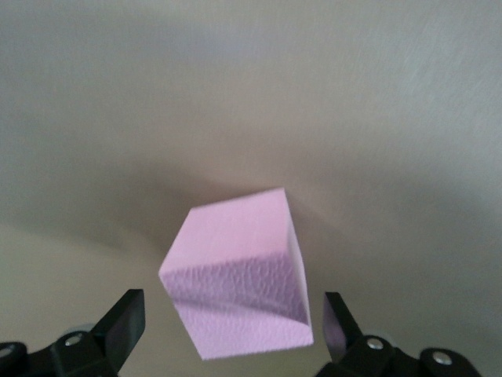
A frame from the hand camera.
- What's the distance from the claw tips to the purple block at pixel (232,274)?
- About 0.045 meters
